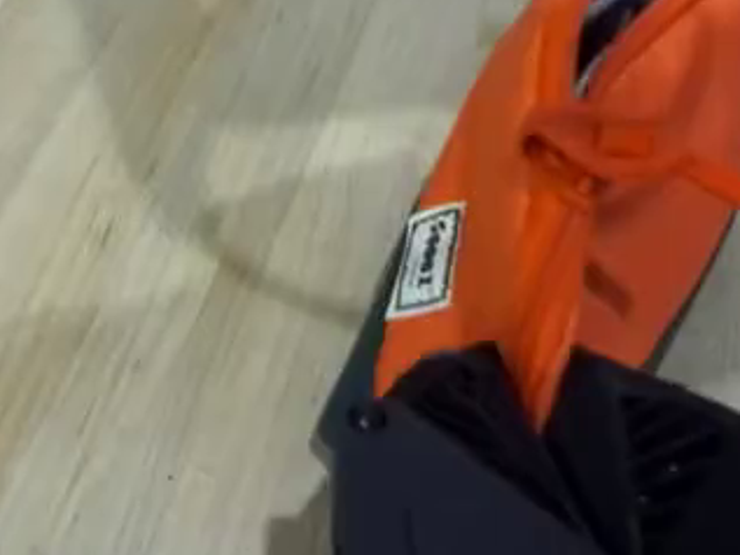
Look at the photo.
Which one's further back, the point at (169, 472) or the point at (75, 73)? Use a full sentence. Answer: Measured from the camera, the farther of the point at (169, 472) and the point at (75, 73) is the point at (75, 73).
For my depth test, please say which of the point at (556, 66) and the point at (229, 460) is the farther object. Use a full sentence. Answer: Of the point at (556, 66) and the point at (229, 460), the one with the larger depth is the point at (229, 460).
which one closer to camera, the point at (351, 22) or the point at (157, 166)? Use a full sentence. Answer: Between the point at (157, 166) and the point at (351, 22), the nearer to the camera turns out to be the point at (157, 166).
